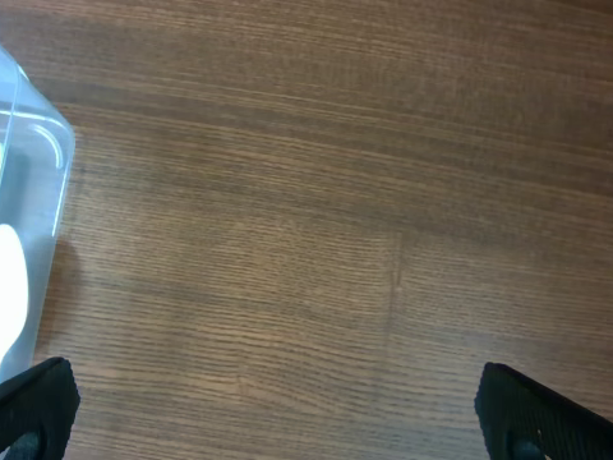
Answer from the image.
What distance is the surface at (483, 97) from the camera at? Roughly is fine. Roughly 26 centimetres.
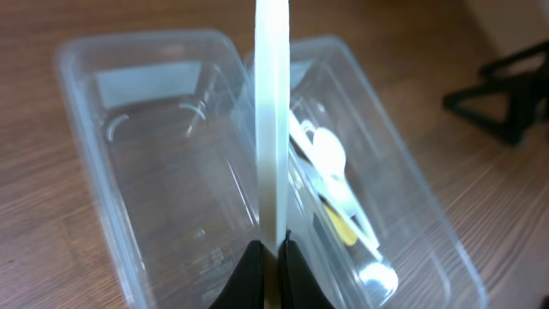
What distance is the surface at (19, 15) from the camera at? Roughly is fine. Roughly 27 centimetres.
